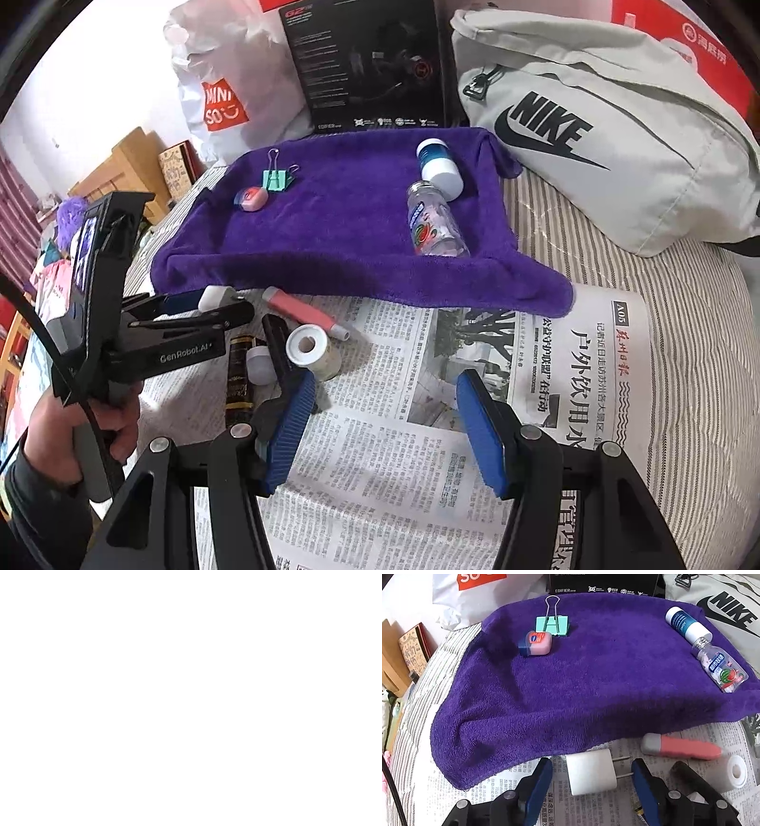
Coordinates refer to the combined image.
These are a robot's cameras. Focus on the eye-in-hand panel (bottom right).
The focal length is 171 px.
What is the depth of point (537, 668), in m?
0.164
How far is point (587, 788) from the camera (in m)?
0.101
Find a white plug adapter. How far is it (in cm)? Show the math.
Pixel: (591, 772)
Edges: (596, 749), (603, 791)
Span in pixels = sqrt((603 - 596)**2 + (791 - 749)**2) = 43 px
Real span ~ 2.7 cm
Depth = focal length * real span / span in pixels = 171 * 2.7 / 43 = 10.7 cm
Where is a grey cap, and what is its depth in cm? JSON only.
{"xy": [651, 744], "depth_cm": 12.3}
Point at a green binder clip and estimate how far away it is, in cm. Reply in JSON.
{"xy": [553, 624], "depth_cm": 18.5}
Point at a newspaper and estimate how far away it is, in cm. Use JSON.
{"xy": [594, 825], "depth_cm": 10.3}
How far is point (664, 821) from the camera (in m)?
0.060
